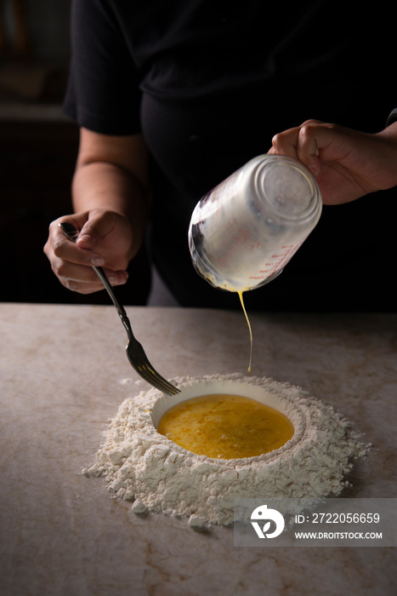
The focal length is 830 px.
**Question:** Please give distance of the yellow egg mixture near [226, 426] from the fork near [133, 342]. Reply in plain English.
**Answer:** roughly 4.8 in

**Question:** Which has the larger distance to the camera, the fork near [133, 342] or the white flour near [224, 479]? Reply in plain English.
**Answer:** My answer is the fork.

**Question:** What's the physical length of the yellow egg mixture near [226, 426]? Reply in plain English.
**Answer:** My estimate is 4.6 in.

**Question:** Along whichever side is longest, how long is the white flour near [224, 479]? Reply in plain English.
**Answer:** Somewhere around 9.2 in.

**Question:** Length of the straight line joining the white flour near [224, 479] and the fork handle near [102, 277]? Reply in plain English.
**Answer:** I get 9.0 in.

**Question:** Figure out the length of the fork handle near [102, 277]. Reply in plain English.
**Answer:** It comes to about 5.0 in.

